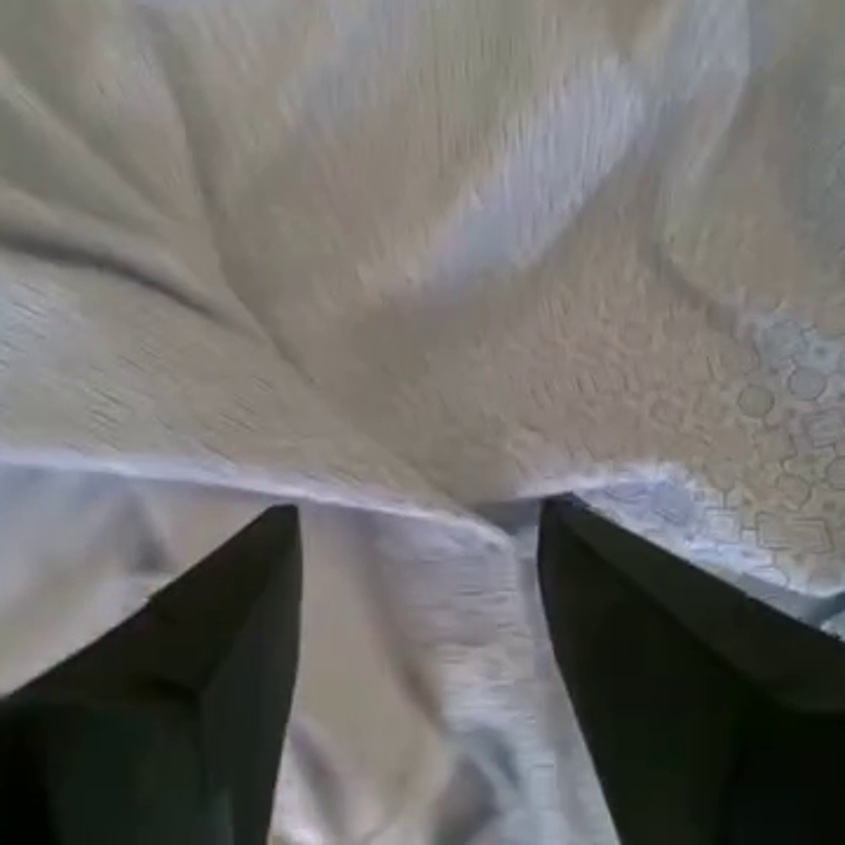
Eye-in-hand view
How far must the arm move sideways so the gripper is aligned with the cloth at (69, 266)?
Left: 0.072 m
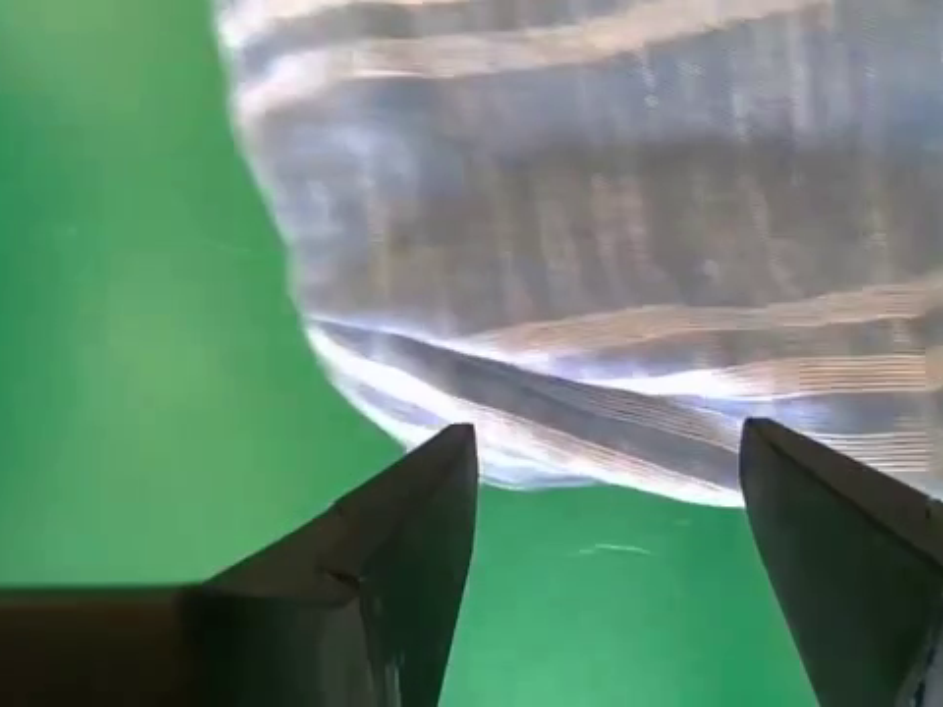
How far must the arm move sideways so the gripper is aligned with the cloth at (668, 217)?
Right: 0.020 m
